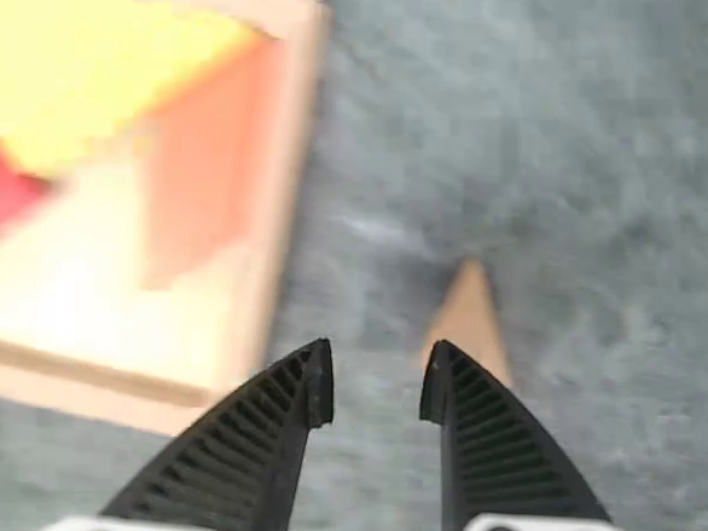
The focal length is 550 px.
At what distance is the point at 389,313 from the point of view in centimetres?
15.9

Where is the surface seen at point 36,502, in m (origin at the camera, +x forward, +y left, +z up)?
(0.173, 0.099, -0.074)

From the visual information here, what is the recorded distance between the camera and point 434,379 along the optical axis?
0.115 m

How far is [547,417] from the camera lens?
6.56 inches

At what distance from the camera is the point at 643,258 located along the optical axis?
0.155 meters

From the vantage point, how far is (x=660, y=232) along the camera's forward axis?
154mm

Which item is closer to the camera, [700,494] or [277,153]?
[277,153]

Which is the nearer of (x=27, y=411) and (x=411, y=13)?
(x=411, y=13)

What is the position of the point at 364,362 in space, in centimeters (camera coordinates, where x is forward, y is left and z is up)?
(16.3, -0.3, -2.9)

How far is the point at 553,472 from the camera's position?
0.087 m

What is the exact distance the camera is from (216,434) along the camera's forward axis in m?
0.096

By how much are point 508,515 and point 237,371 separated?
95mm

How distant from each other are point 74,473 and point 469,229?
14.1 cm

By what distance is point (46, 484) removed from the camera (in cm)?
17.1

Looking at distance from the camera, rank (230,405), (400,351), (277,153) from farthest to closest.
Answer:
(400,351)
(277,153)
(230,405)

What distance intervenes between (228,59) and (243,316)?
0.221 feet

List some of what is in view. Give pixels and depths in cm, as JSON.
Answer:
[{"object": "small tan triangle", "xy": [468, 315], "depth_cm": 15.9}]
